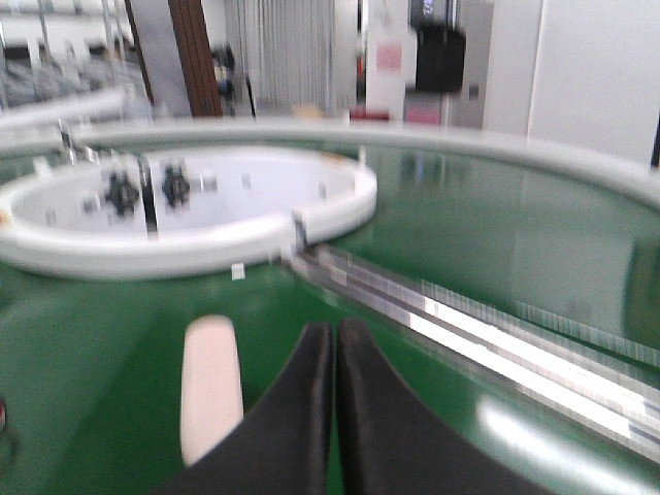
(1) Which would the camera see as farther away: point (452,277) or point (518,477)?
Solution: Point (452,277)
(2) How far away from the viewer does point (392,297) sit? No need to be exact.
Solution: 59 centimetres
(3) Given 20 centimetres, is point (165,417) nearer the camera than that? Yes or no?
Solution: No
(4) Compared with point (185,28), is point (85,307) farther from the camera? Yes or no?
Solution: No
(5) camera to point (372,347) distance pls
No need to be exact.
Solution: 10 centimetres
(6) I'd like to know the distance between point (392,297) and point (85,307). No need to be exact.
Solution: 35 centimetres
